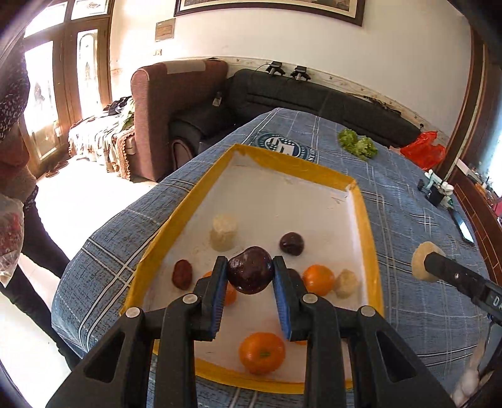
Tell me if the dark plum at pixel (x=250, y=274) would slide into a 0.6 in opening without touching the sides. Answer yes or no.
No

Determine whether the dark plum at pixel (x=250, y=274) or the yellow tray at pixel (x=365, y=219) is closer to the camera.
The dark plum

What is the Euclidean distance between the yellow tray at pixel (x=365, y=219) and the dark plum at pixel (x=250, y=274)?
About 8.1 in

